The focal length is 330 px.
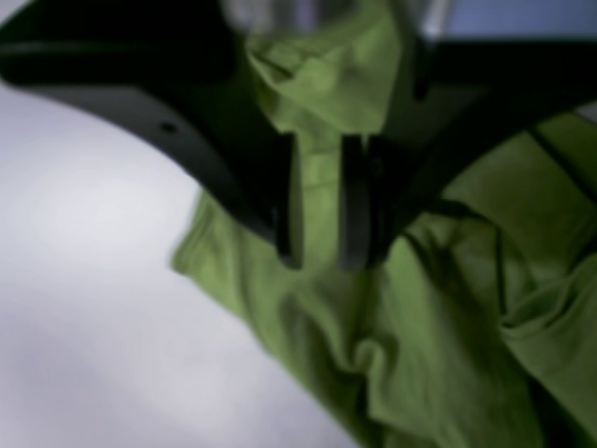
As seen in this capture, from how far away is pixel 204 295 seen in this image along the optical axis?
24.1cm

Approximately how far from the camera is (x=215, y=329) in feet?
0.781

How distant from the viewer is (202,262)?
0.240 m

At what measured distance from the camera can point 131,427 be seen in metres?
0.254

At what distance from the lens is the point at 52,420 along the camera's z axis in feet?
0.885

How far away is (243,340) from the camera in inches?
9.15
